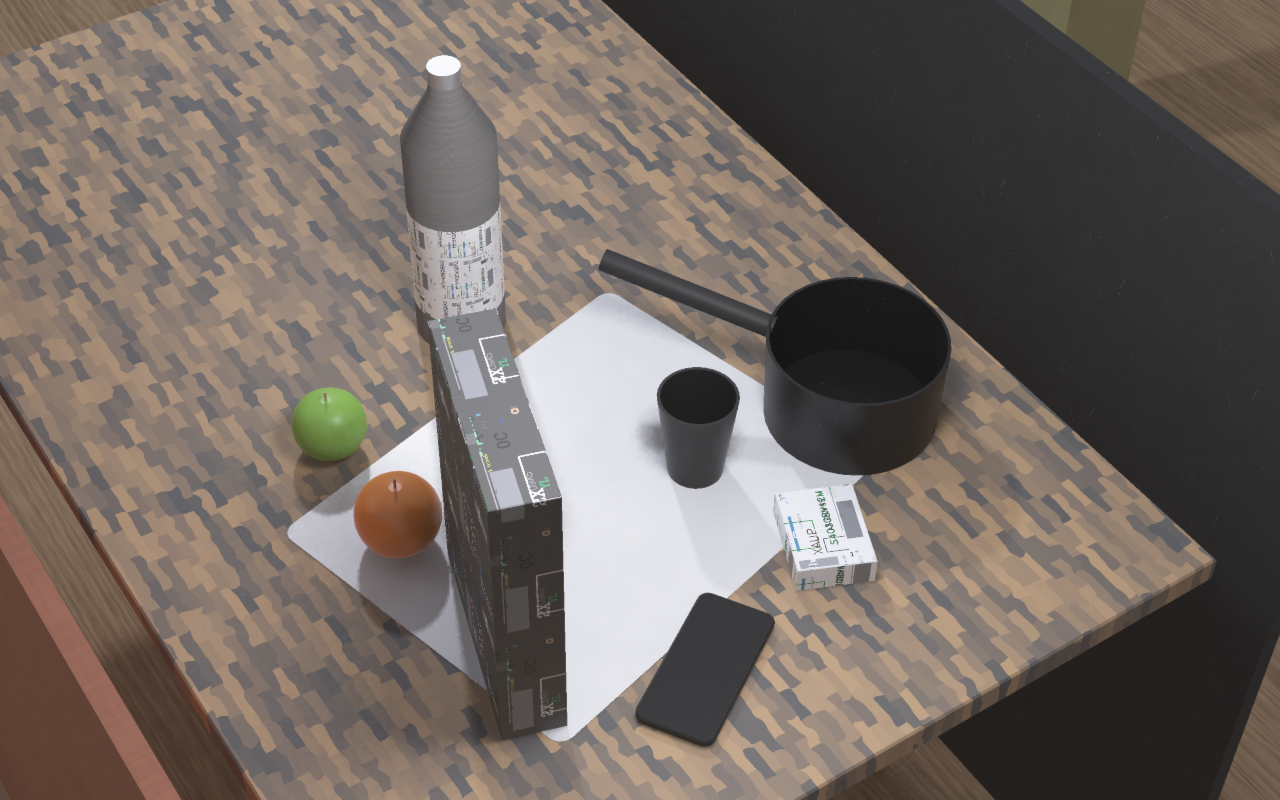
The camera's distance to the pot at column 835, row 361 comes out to 2.02 m.
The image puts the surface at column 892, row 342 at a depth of 2.01 m.
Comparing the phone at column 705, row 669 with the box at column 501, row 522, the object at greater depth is the phone.
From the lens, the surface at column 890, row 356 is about 2.02 m away.
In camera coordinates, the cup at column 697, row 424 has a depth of 1.84 m.
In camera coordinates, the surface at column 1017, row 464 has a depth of 1.94 m.
